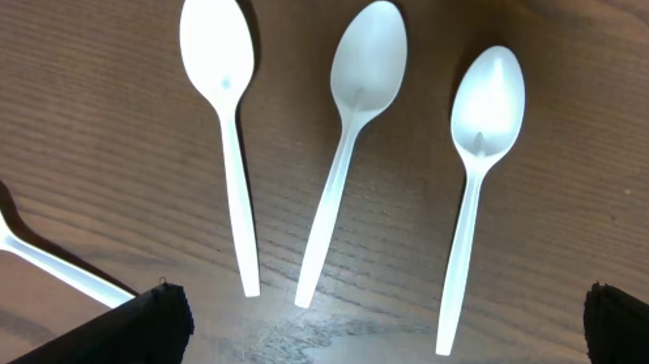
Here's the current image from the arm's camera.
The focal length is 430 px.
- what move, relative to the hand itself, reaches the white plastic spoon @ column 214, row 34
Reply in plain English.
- That's 87 mm to the left, 33 mm up and 156 mm forward.
